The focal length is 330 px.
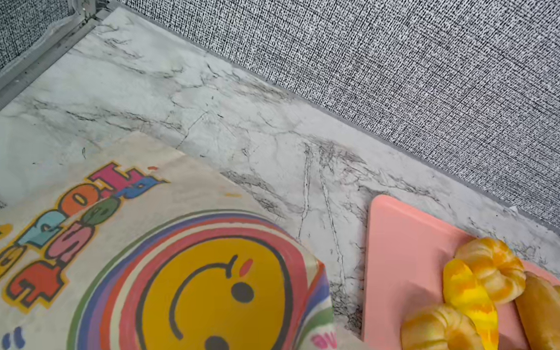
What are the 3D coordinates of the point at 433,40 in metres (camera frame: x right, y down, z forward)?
(0.226, -0.184, 0.487)

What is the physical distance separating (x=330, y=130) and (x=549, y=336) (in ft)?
1.302

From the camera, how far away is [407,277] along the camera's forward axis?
1.413ft

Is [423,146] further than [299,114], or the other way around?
[423,146]

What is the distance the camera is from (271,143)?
0.477 m

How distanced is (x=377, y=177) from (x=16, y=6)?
533 mm

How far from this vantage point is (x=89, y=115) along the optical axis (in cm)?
39.3

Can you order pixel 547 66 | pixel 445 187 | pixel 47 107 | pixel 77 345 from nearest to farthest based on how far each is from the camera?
pixel 77 345, pixel 47 107, pixel 547 66, pixel 445 187

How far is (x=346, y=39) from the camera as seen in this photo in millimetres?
514

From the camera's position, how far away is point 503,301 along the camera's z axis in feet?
1.425

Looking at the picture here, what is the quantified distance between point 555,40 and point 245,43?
0.446 m

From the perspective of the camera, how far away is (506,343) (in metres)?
0.431

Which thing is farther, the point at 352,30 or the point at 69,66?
the point at 352,30

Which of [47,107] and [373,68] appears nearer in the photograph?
[47,107]

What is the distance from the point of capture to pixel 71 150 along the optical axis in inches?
14.28

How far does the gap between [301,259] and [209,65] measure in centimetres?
43.7

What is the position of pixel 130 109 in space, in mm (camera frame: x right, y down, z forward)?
(-185, -75, 418)

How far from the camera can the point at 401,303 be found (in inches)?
15.98

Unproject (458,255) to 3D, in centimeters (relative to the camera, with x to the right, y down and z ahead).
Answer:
(25.8, 10.9, 46.6)

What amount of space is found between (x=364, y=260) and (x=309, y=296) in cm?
32.9

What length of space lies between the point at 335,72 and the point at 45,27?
439mm

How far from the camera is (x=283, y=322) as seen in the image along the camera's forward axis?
0.392ft

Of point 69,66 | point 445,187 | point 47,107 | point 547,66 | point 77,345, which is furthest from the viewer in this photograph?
point 445,187
